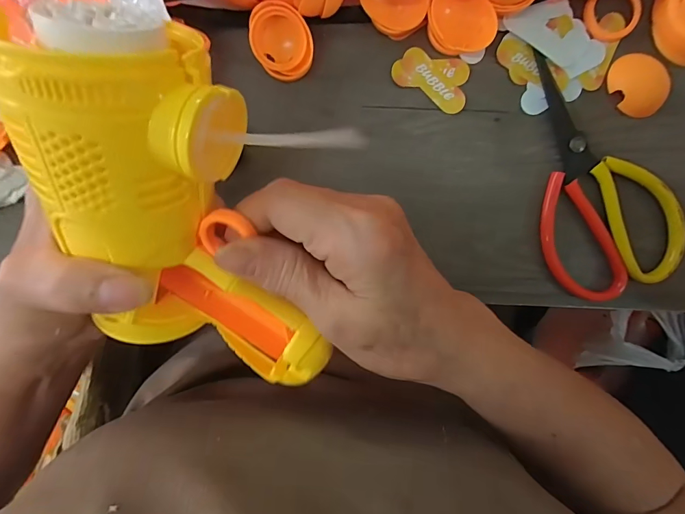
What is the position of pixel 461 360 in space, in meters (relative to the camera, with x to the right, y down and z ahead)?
(0.050, 0.043, 0.157)

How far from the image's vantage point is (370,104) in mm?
257

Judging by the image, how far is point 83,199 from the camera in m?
0.128

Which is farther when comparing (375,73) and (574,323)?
(574,323)

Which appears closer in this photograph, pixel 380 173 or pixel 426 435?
pixel 426 435

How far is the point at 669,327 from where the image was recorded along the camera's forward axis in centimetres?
42.4

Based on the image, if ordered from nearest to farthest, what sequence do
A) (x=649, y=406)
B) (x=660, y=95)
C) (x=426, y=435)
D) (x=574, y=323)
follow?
1. (x=426, y=435)
2. (x=660, y=95)
3. (x=574, y=323)
4. (x=649, y=406)

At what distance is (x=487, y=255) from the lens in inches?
10.58

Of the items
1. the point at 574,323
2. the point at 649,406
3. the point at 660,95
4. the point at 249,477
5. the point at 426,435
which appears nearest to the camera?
the point at 249,477

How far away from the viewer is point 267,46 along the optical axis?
0.254 meters

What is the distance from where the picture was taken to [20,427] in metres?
0.214

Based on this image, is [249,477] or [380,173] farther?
[380,173]

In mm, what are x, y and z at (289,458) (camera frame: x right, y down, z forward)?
(-22, 86, 164)

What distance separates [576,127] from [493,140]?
53mm

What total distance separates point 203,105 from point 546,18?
249mm

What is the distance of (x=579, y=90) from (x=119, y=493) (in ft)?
1.103

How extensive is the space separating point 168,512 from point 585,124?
31.4 cm

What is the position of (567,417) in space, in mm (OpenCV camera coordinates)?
(112, 79, 186)

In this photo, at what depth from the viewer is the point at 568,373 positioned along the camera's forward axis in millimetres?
196

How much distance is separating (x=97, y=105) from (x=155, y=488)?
0.455 ft

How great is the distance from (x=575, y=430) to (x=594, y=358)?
0.279 m

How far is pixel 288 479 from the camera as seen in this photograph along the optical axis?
15.6cm

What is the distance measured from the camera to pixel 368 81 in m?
0.256
